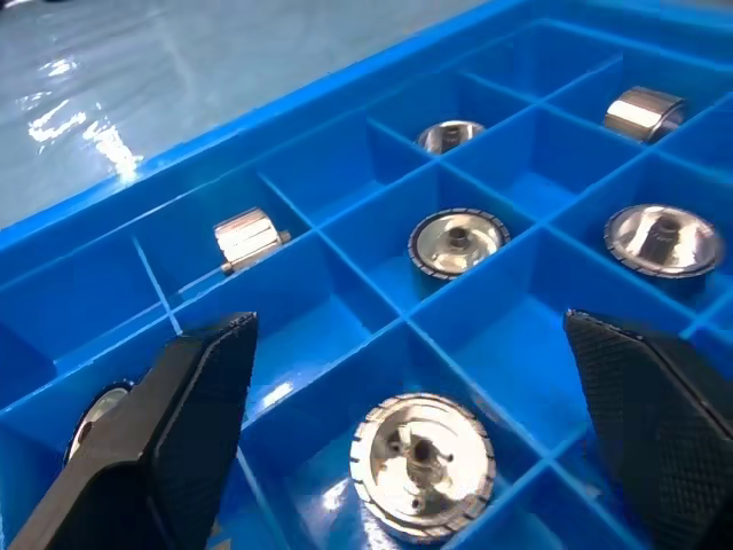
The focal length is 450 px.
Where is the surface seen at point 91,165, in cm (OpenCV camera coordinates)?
(-18.8, -7.6, 31.3)

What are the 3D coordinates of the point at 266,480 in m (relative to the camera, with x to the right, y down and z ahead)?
(-0.026, 0.055, 0.122)

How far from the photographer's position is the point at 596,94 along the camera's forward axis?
214mm

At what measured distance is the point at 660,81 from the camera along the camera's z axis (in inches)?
8.07

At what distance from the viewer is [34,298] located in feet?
0.535

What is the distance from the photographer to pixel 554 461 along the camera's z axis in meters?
0.104

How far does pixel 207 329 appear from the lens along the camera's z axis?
8.4cm

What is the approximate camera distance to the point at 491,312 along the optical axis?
0.529ft

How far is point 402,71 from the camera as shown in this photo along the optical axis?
21.3 centimetres

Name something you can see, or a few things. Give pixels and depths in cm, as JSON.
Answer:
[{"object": "roller", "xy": [420, 457], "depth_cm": 12.0}]

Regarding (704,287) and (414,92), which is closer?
(704,287)

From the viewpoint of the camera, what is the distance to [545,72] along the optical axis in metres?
0.243

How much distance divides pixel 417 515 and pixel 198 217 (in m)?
0.136

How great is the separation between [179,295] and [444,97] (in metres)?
0.158

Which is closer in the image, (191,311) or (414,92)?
(191,311)

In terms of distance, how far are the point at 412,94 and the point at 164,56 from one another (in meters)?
0.318

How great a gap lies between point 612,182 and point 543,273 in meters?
0.043

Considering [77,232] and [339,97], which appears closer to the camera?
[77,232]
